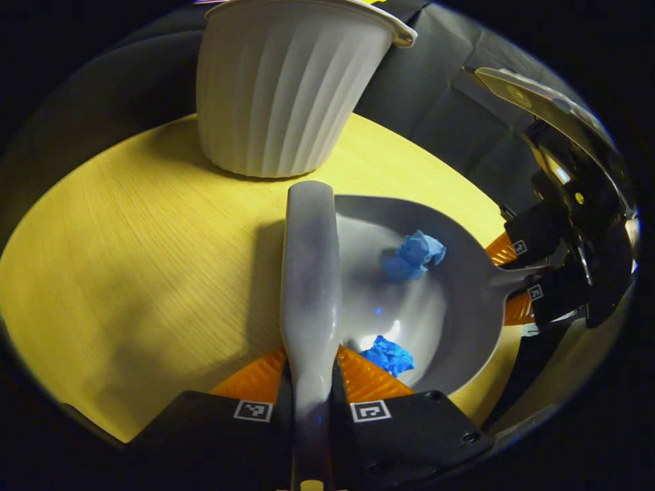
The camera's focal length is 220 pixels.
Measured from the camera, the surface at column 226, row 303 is 14.8 cm away.
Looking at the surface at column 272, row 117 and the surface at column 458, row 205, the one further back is the surface at column 458, row 205.
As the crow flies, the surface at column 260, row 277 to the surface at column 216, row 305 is 4.4 cm.
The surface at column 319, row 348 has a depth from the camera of 9.5 cm.
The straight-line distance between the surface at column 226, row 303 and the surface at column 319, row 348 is 9.1 cm.
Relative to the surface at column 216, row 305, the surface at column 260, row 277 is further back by 2.4 cm.
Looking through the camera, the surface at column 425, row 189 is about 34.2 cm away.
